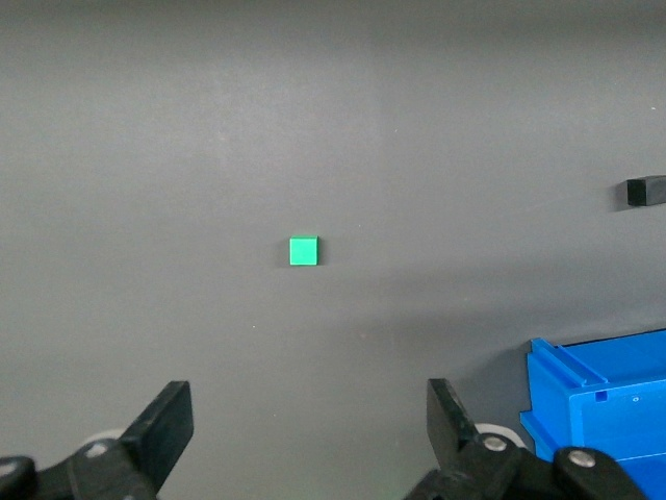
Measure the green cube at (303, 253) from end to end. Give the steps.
True span ≈ 3.9 cm
Edges: (303, 235), (303, 265)
Span in pixels = 265 - 235 = 30 px
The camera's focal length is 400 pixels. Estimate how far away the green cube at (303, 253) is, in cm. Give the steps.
Depth = focal length * true span / span in pixels = 400 * 3.9 / 30 = 52.0 cm
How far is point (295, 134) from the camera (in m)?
0.537
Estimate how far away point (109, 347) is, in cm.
59.2
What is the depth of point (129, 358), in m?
0.595
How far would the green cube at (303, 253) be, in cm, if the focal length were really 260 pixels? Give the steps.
Depth = focal length * true span / span in pixels = 260 * 3.9 / 30 = 33.8 cm
